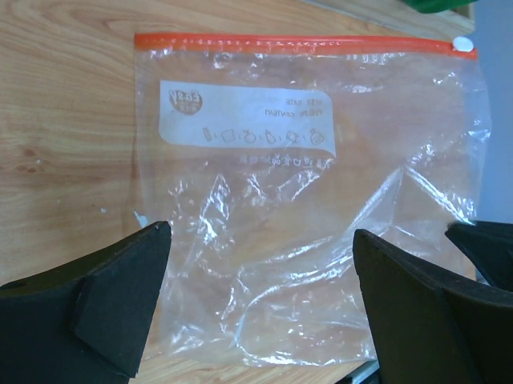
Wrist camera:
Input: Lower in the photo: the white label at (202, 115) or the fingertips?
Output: In the photo, the fingertips appear lower than the white label at (202, 115).
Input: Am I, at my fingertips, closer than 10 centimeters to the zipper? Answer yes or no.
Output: No.
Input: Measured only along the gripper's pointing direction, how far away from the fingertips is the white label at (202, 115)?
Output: Ignoring sideways offset, the white label is ahead of the fingertips along the gripper's axis by 14.1 centimeters.
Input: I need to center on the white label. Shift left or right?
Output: Relative to the gripper, the white label is on the left.
